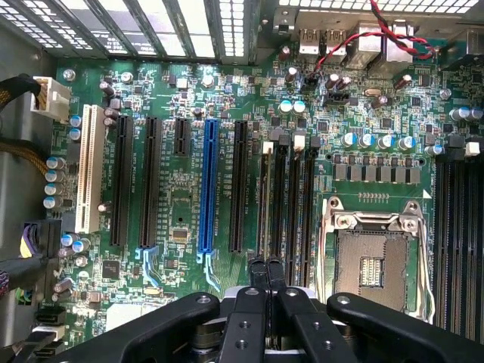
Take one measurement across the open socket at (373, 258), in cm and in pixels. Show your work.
Real size ≈ 7.7 cm
Opposite edges: (317, 256), (427, 261)
Apparent size = √((427 - 317)² + (261 - 256)²) = 110 px
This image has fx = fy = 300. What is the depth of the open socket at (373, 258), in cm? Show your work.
Depth = focal length · real size / apparent size = 300 · 7.7 / 110 = 21.0 cm
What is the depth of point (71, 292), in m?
0.209
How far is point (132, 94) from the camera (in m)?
0.214
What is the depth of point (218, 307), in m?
0.102
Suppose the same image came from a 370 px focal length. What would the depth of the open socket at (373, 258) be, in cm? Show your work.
Depth = focal length · real size / apparent size = 370 · 7.7 / 110 = 25.9 cm
